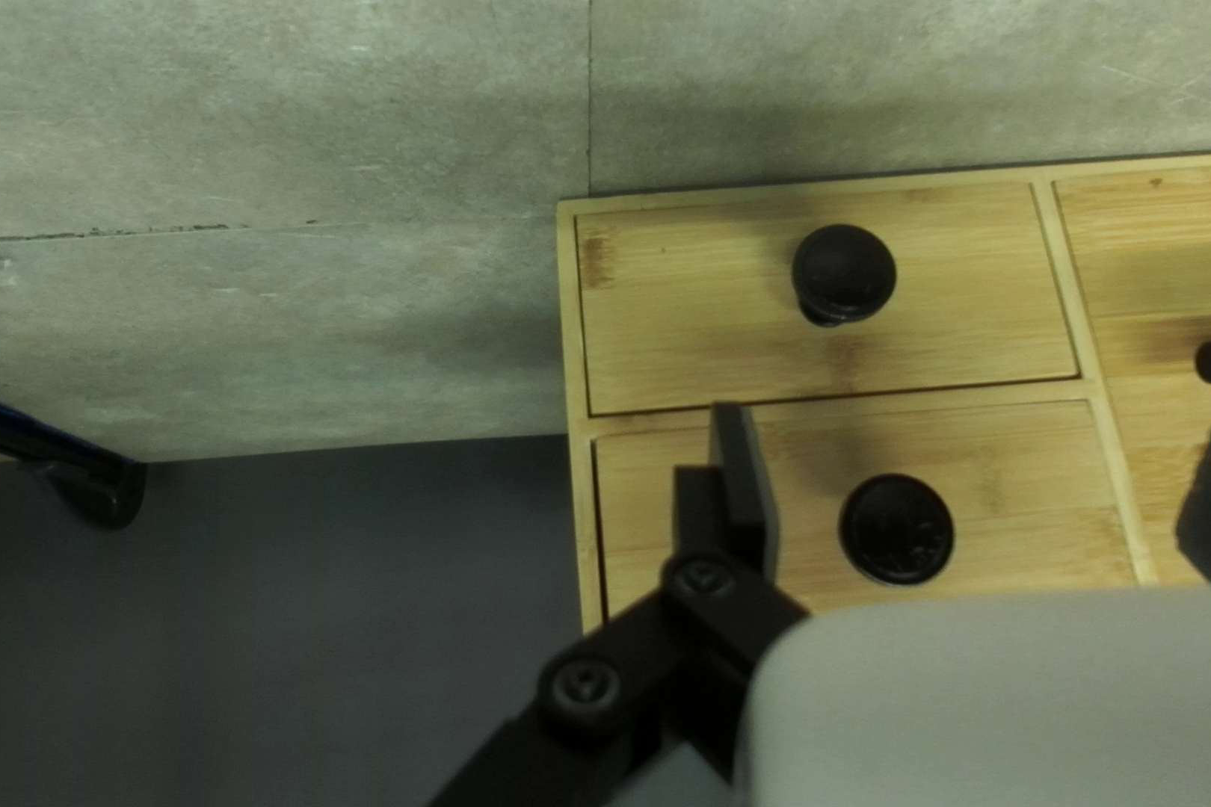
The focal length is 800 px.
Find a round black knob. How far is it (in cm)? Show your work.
Location: (846, 273)
Edge pixels: (793, 284), (894, 261)
Span in pixels = √((894 - 793)² + (284 - 261)²) = 104 px
Actual span ≈ 3.1 cm
Distance = focal length × actual span / span in pixels = 800 × 3.1 / 104 = 23.8 cm
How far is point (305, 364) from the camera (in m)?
0.40
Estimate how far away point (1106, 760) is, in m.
0.06
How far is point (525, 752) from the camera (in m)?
0.09
